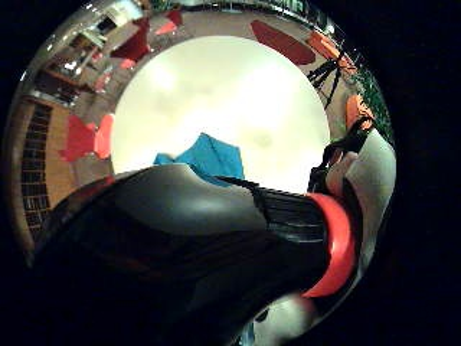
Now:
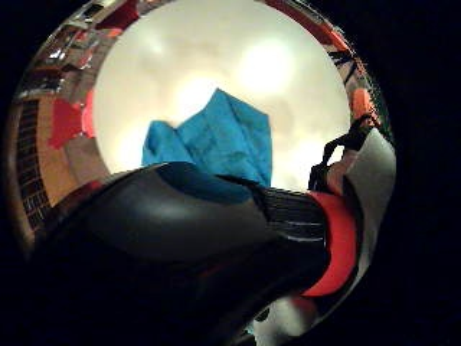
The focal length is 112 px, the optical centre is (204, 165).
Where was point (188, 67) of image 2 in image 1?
[183, 113]
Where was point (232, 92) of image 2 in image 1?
[214, 133]
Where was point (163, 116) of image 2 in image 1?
[166, 147]
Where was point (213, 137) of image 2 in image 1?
[200, 166]
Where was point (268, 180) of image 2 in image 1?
hidden
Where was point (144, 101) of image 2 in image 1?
[152, 137]
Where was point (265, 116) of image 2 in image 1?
[237, 149]
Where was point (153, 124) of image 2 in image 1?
[158, 155]
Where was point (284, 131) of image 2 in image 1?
[257, 160]
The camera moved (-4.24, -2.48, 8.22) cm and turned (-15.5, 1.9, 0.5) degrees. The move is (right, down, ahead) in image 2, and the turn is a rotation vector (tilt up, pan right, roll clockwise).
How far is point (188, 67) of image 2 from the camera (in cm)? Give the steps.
Same point in image 1: (183, 113)
Lens distortion: too large to triangulate
Depth by eye ≈ 21.5 cm
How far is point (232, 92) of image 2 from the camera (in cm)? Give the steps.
Same point in image 1: (214, 133)
Lens distortion: too large to triangulate
Depth by eye ≈ 21.4 cm
